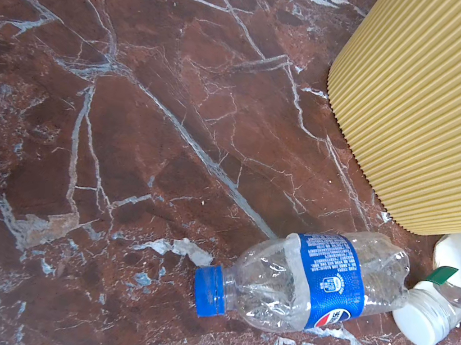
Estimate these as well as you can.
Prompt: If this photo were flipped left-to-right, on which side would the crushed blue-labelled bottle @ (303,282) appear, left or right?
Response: left

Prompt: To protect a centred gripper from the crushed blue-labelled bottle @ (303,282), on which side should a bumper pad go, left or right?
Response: right

